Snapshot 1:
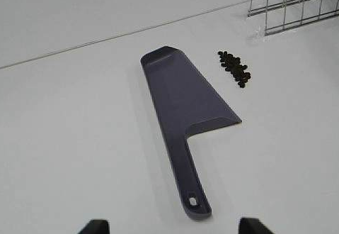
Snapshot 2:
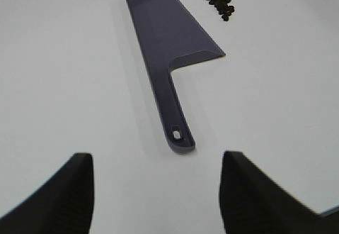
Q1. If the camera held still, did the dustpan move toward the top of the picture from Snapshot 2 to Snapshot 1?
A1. no

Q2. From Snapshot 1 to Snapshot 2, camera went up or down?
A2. down

